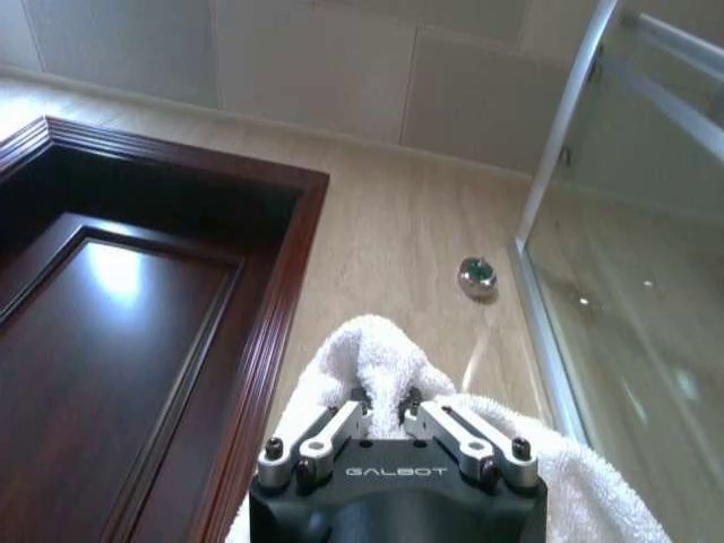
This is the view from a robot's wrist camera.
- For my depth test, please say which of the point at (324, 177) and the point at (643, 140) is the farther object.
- The point at (324, 177)
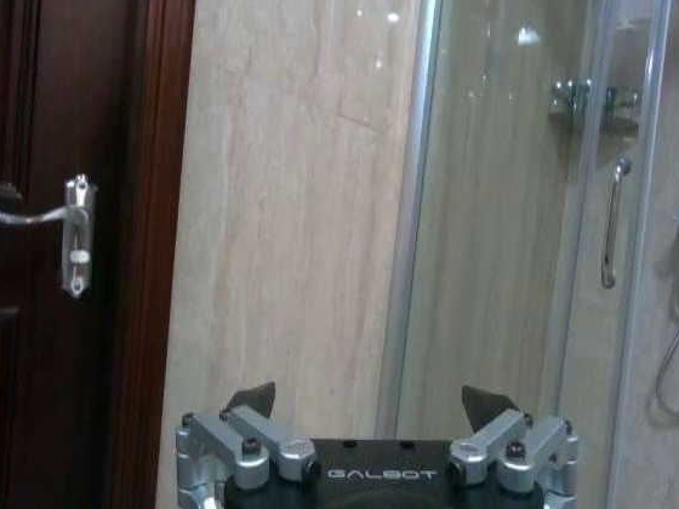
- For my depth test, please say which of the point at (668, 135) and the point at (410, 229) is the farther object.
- The point at (668, 135)
